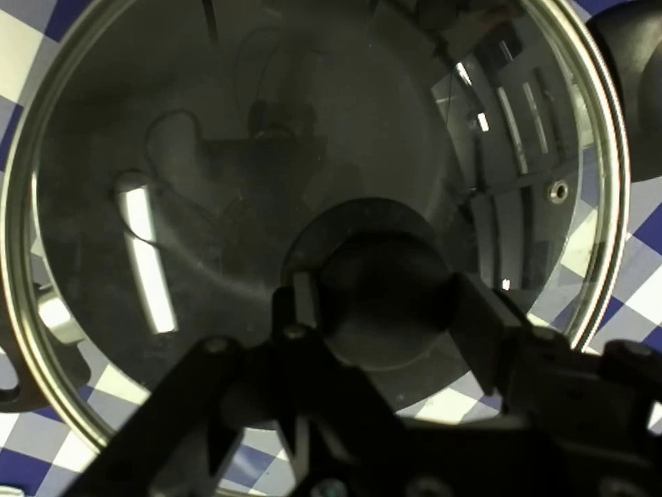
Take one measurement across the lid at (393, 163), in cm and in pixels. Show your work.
Actual size ≈ 22.9 cm
Endpoints: (2, 244), (616, 117)
Size in the image = sqrt((616 - 2)^2 + (244 - 117)^2) = 627 px
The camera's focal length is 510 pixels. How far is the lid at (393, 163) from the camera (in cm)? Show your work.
Depth = focal length * actual size / size in the image = 510 * 22.9 / 627 = 18.6 cm
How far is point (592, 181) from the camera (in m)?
0.199
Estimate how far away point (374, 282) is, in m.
0.157
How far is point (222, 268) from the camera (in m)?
0.198
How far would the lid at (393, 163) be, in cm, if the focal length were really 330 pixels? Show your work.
Depth = focal length * actual size / size in the image = 330 * 22.9 / 627 = 12.1 cm
